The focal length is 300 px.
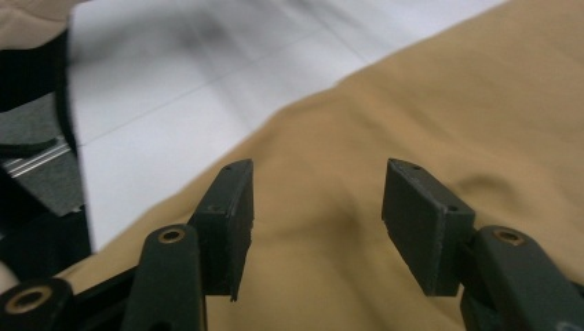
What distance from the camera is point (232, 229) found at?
0.07m

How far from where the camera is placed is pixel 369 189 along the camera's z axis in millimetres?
153

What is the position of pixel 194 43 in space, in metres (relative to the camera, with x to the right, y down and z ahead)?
(-0.079, -0.101, 0.245)

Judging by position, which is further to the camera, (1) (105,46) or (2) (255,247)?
(1) (105,46)

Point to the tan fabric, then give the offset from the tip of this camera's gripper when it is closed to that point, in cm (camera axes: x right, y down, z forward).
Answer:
(413,124), offset (6.0, -3.1, 5.5)

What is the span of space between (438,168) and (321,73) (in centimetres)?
10.3

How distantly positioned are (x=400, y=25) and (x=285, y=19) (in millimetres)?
90

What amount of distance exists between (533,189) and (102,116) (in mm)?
266

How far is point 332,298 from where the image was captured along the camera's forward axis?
0.13 metres

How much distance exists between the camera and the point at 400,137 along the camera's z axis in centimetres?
16.6

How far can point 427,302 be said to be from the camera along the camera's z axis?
0.399 feet

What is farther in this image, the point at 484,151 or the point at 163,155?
the point at 163,155

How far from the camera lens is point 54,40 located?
0.881ft

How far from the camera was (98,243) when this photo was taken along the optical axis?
166 mm

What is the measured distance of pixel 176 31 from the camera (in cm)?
25.6

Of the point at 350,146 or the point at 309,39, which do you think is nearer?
the point at 350,146

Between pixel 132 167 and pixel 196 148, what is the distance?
0.04 metres

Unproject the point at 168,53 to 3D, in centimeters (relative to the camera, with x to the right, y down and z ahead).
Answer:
(-10.0, -9.2, 24.3)
